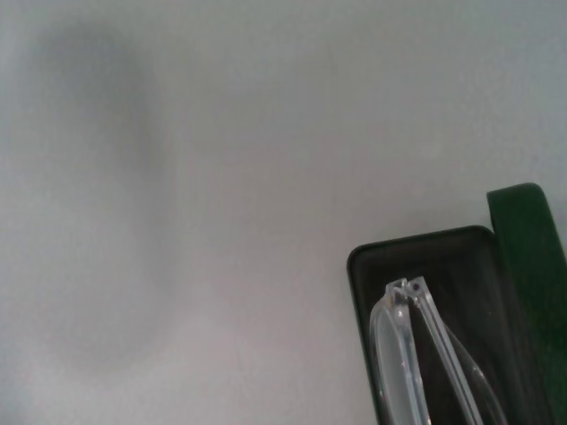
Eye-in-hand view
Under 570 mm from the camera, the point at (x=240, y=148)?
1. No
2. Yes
2. Yes
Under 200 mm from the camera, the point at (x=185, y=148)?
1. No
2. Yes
1. No
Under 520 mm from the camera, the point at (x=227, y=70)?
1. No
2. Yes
2. Yes
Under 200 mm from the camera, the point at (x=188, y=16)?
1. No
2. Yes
1. No
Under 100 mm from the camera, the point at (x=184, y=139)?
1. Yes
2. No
2. No
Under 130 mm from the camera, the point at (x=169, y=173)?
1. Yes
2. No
2. No
